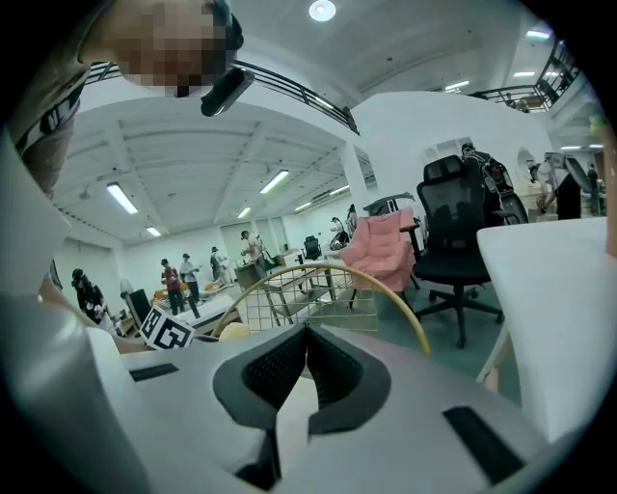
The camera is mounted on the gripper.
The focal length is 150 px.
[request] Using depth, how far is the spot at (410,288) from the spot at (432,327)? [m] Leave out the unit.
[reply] 0.63
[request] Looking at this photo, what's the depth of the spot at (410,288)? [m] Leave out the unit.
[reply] 1.36
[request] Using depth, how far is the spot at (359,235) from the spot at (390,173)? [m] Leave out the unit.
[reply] 2.26
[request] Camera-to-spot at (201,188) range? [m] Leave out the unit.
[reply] 2.79
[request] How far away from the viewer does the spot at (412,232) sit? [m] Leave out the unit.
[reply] 0.86
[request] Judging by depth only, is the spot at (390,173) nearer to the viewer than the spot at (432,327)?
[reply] no
